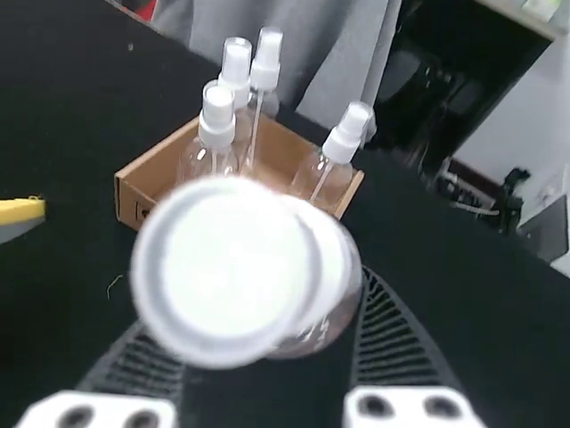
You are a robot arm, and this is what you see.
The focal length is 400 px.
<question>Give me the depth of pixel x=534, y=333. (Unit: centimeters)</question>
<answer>Around 36.4 centimeters.</answer>
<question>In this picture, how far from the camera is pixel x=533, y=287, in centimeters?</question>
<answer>39.6 centimeters.</answer>
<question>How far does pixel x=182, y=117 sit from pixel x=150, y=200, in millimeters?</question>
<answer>Around 143 millimeters, point to point.</answer>
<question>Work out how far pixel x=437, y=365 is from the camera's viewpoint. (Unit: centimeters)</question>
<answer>About 8.5 centimeters from the camera.</answer>
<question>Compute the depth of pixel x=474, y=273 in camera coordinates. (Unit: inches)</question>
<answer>Depth: 15.3 inches.</answer>
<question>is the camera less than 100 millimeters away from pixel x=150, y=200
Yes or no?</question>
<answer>no</answer>
